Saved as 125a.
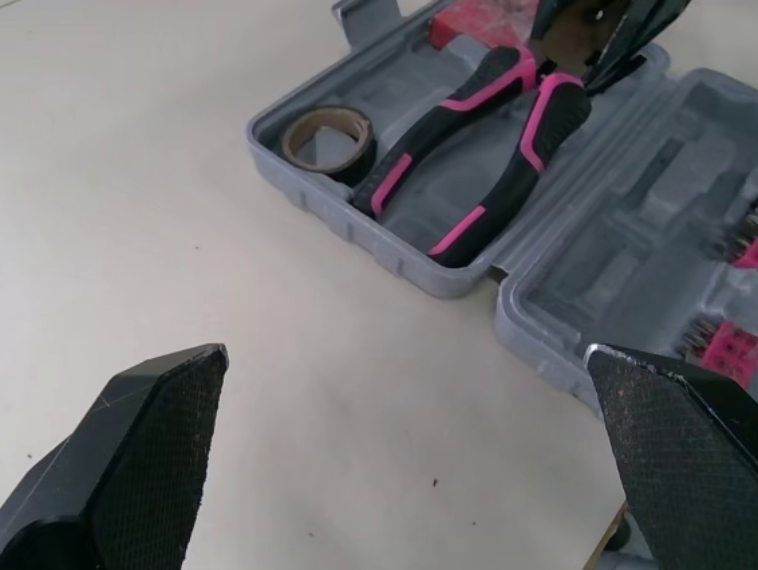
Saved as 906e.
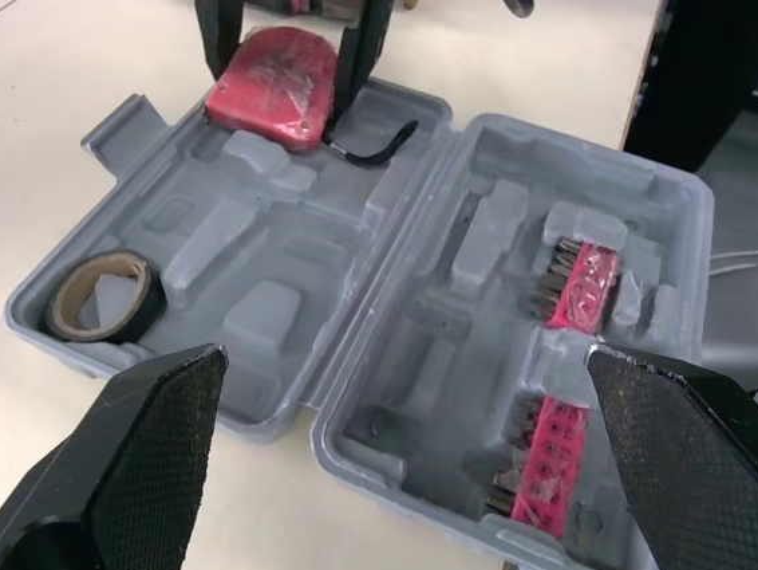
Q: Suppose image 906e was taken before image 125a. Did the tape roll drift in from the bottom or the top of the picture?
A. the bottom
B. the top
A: A
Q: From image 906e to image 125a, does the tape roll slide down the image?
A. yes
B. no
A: B
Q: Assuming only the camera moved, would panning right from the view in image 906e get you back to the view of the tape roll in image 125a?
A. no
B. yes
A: A
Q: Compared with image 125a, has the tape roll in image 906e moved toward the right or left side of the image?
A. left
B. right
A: A
